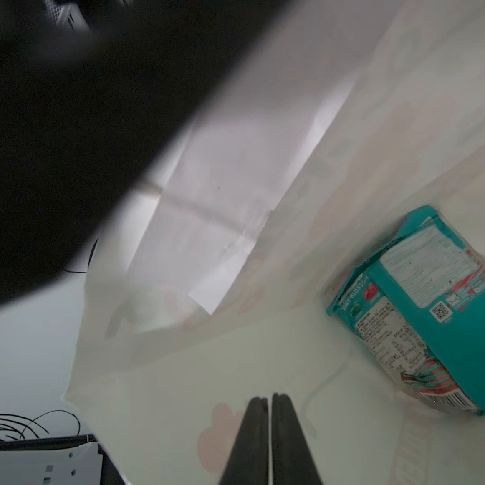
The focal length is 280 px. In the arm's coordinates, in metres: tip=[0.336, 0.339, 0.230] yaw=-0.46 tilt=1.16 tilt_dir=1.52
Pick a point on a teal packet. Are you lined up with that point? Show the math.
Teal packet: at (465, 345)
Going straight down, the gripper lands at: (430, 420)
Error right in the image ≈ 0.036 m
Error up in the image ≈ 0.041 m
Image right, in the arm's axes = (cos(yaw), sin(yaw)) = (cos(-0.46), sin(-0.46)) = (0.896, -0.444)
Image up, in the arm's axes = (-sin(yaw), cos(yaw)) = (0.444, 0.896)
Move = error right * image right + error up * image up = 0.036 * (0.896, -0.444) + 0.041 * (0.444, 0.896) = (0.050, 0.021) m
Goal = tip + move = (0.336, 0.339) + (0.050, 0.021) = (0.386, 0.360) m
Length of the move = sqrt(0.050^2 + 0.021^2) = 0.054 m
Lined up (within 0.02 m)? 0.054 >= 0.02, so no
